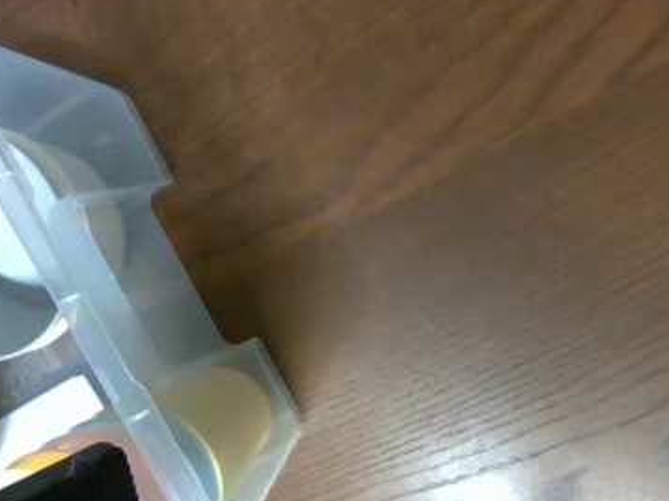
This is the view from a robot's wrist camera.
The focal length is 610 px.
- How far back from the lens is the surface at <668, 189>?
- 0.285 meters
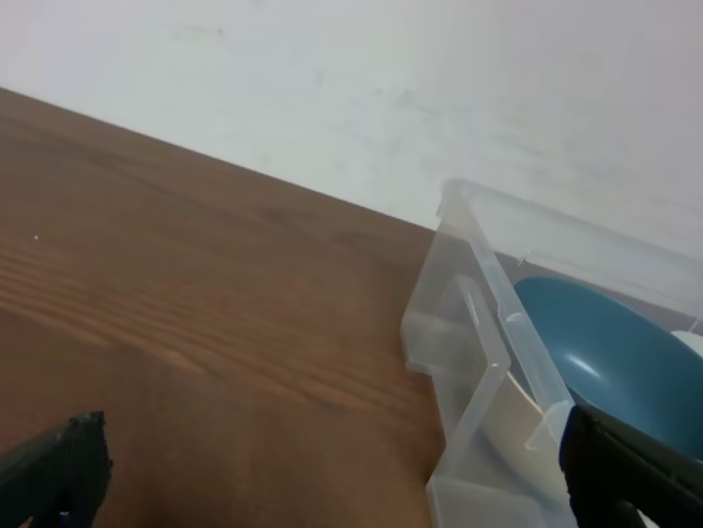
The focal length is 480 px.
- How far back from the lens is the surface at <453, 245>?
- 0.343 meters
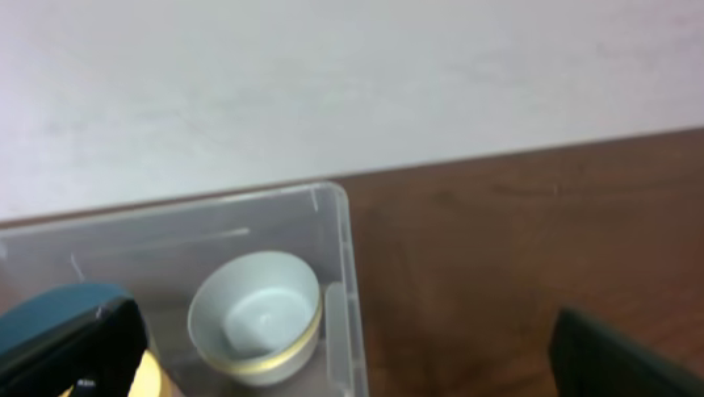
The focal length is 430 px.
- How far back from the lens is the surface at <468, 86>?
- 0.553 meters
